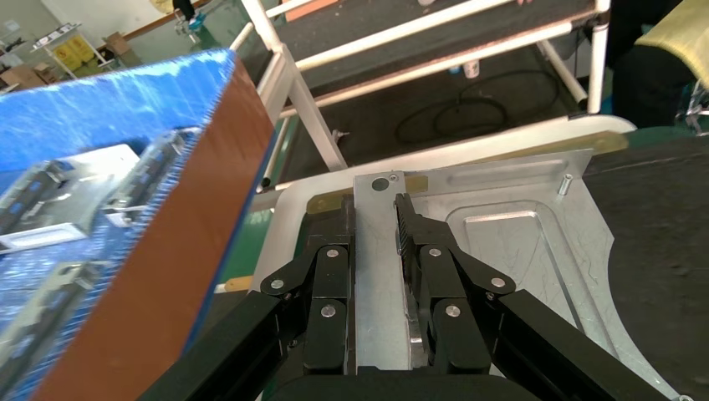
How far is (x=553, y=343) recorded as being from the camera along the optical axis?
0.08m

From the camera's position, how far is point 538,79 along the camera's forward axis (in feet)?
4.40

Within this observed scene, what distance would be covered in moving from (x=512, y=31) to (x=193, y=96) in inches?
30.10

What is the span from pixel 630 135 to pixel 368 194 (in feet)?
1.54

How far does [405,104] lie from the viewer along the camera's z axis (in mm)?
1545

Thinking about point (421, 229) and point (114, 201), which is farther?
point (114, 201)

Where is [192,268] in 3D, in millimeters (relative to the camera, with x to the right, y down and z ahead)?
(-104, 41, 233)

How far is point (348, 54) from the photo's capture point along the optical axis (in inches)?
36.35

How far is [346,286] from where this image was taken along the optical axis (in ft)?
0.34

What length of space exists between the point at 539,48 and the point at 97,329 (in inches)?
67.33

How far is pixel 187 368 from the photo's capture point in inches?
3.08

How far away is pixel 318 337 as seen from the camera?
0.09m

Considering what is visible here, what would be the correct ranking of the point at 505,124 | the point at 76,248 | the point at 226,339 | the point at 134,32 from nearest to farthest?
the point at 226,339 < the point at 76,248 < the point at 505,124 < the point at 134,32

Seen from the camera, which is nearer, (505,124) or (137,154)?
(137,154)

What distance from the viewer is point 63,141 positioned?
409 mm

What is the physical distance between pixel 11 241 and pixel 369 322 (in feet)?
1.17

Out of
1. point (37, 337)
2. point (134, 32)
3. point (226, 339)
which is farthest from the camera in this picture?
point (134, 32)

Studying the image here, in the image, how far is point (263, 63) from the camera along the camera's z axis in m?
0.57

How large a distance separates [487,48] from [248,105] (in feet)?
2.33

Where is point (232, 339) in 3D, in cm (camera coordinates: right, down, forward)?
(-2.9, 3.2, 8.7)

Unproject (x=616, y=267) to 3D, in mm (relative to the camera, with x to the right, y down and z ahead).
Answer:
(263, 63, 363)

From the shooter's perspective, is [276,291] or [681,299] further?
[681,299]

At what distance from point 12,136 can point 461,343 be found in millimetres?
527
